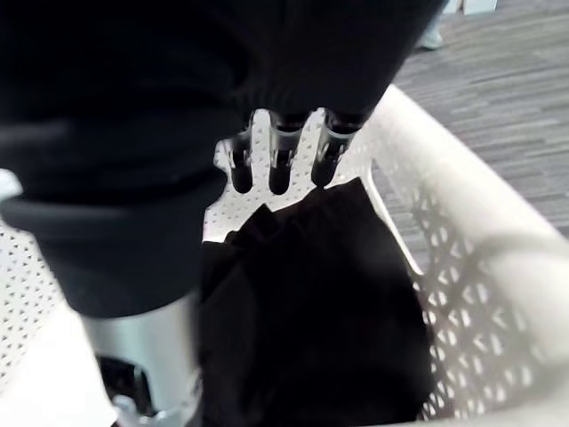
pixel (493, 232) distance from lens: 5 inches
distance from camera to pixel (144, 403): 3 inches
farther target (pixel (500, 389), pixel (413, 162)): Pixel (413, 162)
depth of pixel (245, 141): 6 inches
